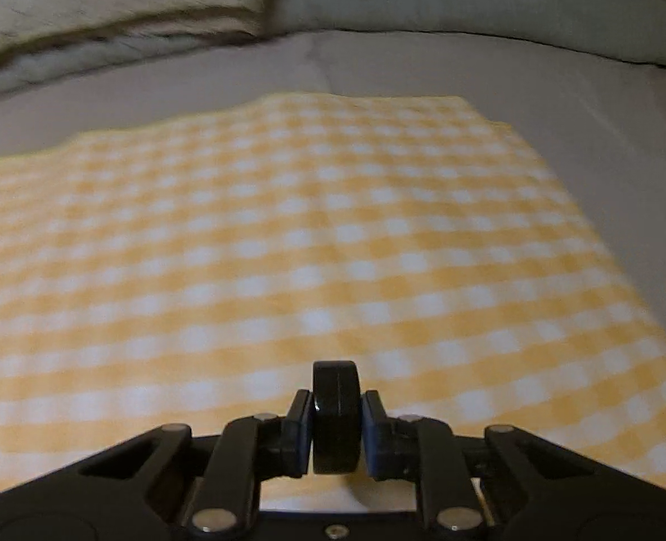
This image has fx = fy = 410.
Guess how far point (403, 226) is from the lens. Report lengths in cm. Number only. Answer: 33.3
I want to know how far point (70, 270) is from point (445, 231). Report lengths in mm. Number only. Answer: 318
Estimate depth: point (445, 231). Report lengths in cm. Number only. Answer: 33.2
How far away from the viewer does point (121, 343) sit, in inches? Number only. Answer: 10.1
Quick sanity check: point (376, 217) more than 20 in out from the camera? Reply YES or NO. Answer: NO
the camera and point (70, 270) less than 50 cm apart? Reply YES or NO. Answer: YES
